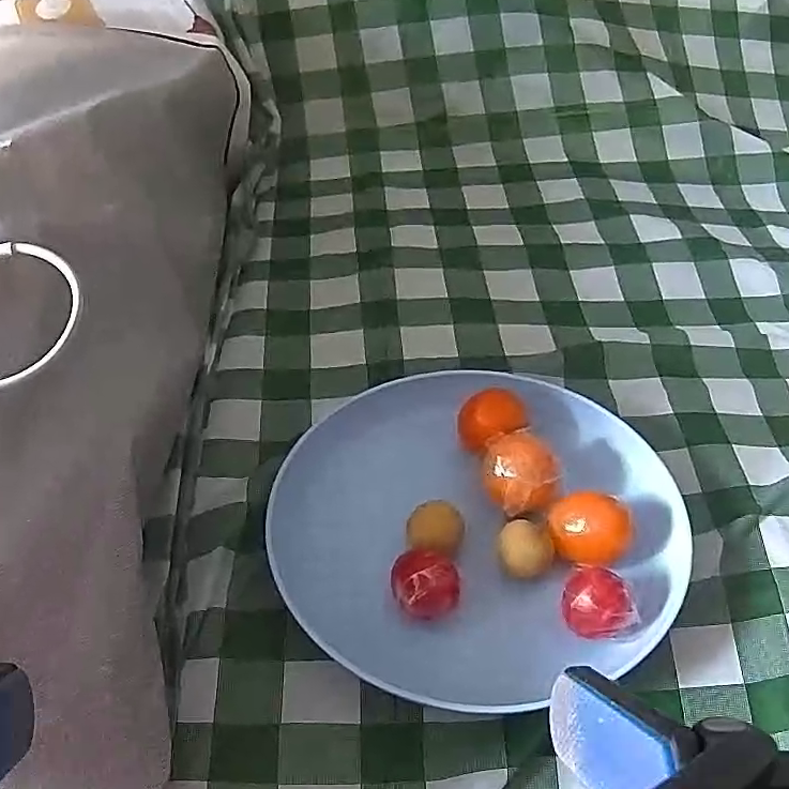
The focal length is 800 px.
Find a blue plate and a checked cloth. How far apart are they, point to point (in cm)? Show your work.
Blue plate: at (352, 478), depth ≈ 38.5 cm
Checked cloth: at (638, 81), depth ≈ 56.0 cm
Difference across the image ≈ 41.8 cm
Depth difference = 56.0 - 38.5 = 17.5 cm
Straight-line distance = sqrt(difference across the image^2 + depth difference^2) = sqrt(41.8^2 + 17.5^2) = 45.3 cm
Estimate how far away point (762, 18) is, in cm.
53.7
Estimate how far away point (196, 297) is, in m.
0.44
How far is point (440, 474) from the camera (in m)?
0.39
